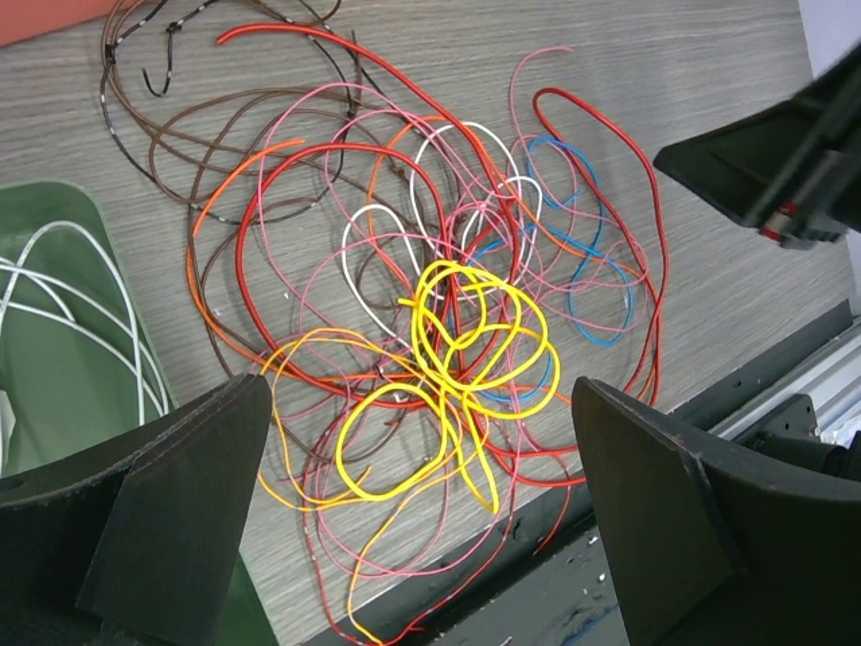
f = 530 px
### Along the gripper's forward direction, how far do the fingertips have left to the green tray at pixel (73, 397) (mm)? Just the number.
39

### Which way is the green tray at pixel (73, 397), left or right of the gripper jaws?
left

